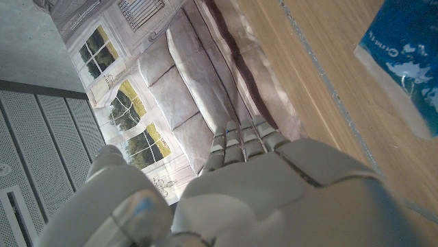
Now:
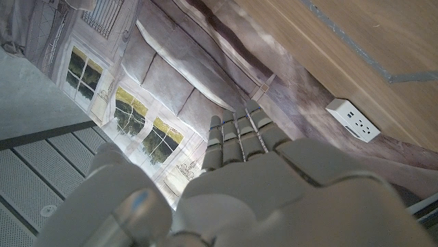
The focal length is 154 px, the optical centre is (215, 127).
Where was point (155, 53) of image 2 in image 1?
[173, 65]
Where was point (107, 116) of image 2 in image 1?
[104, 102]
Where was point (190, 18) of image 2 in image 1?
[217, 49]
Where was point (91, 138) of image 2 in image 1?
[80, 111]
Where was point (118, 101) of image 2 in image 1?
[120, 92]
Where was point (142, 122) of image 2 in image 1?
[136, 121]
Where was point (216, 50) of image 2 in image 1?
[231, 86]
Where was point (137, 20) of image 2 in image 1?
[168, 29]
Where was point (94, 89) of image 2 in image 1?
[102, 70]
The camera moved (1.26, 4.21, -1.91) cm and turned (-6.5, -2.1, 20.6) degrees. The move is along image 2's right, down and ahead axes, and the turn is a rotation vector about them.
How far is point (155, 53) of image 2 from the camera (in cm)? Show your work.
Match in image 1: (173, 65)
Lens distortion: small, but non-square pixels can throw off triangulation
Estimated depth ~ 57.8 cm
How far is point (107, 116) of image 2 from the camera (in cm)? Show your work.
Match in image 1: (104, 102)
Lens distortion: small
Without the rotation = (104, 102) rotated by (6.5, 2.1, -20.6) degrees = (107, 124)
Shift in y = 124 - 116 = 8 px, too small to triangulate
Estimated depth ~ 75.1 cm
